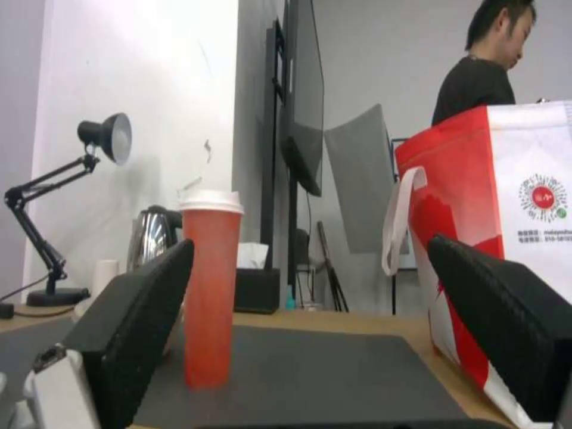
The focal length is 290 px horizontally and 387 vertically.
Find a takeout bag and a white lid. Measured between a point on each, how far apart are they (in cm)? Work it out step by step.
Takeout bag: at (485, 182), depth ≈ 35.6 cm
White lid: at (199, 198), depth ≈ 35.8 cm
Difference across the image ≈ 35.4 cm
Depth difference = 35.8 - 35.6 = 0.2 cm
Total distance = √(difference across the image² + depth difference²) = √(35.4² + 0.2²) = 35.4 cm
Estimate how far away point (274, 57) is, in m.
1.11
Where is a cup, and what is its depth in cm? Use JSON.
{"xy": [213, 213], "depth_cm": 35.7}
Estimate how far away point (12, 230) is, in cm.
110.1
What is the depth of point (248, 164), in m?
1.13
